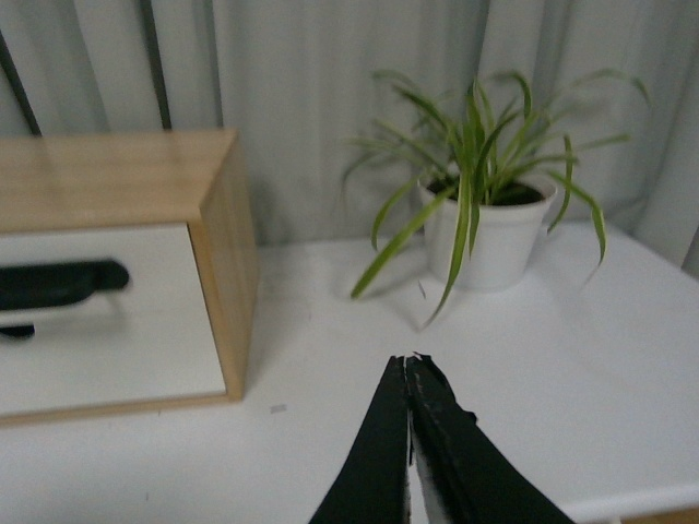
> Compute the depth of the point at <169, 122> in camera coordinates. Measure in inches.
22 in
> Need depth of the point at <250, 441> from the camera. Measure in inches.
16 in
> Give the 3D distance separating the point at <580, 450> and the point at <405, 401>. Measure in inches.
15 in
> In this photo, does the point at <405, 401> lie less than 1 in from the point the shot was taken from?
no
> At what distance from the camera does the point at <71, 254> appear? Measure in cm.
33 cm
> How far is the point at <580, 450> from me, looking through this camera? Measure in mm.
391 mm
